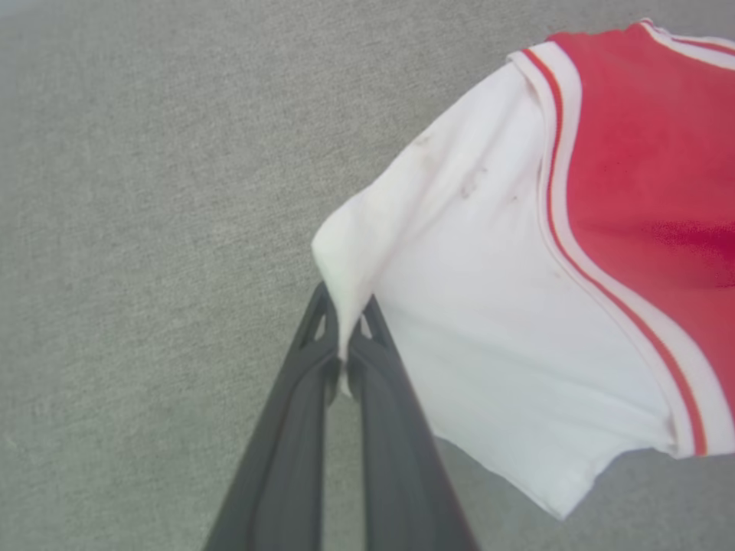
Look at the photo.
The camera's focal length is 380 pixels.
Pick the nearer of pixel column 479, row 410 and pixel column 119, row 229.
pixel column 479, row 410
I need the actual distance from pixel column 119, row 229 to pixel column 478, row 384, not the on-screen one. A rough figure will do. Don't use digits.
seven inches
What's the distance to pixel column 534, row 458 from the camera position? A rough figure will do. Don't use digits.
six inches
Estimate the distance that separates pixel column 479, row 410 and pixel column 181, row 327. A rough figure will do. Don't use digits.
five inches
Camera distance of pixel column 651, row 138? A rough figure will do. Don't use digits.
six inches
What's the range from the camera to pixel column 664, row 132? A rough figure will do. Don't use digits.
six inches
